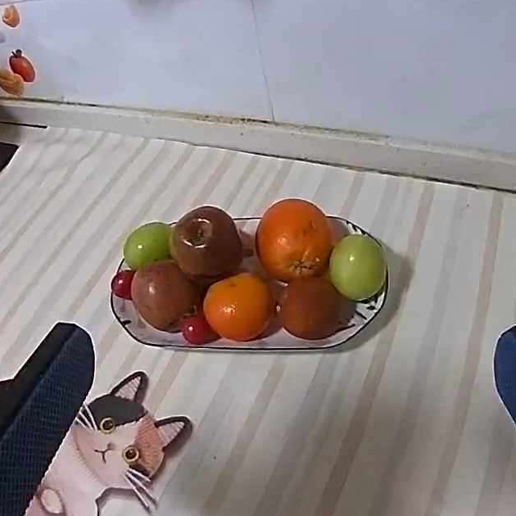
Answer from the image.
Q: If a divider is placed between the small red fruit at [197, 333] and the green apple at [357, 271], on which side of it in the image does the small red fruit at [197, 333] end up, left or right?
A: left
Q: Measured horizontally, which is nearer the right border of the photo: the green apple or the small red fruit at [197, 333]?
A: the green apple
